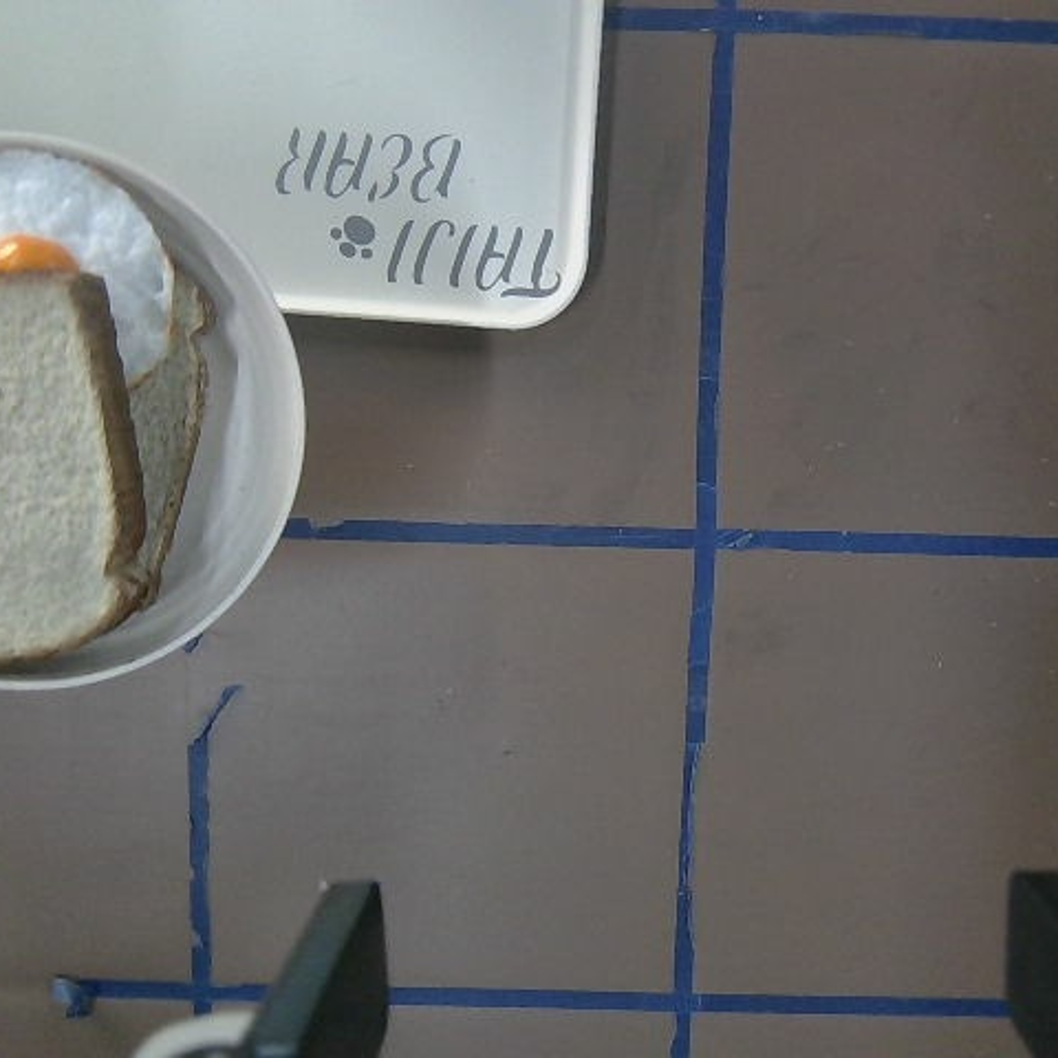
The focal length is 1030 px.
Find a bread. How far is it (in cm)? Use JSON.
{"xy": [23, 479], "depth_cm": 33.0}
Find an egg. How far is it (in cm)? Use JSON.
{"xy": [18, 210], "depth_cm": 33.7}
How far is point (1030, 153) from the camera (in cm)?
47.7
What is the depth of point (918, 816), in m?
0.52
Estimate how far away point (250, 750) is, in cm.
50.3
